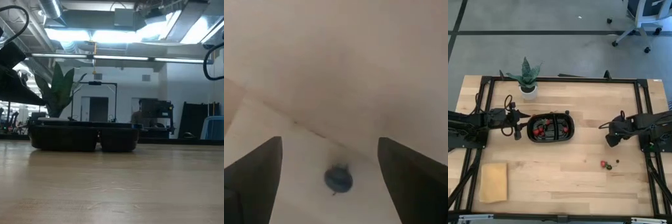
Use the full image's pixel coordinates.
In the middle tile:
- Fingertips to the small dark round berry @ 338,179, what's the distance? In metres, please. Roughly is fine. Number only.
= 0.02
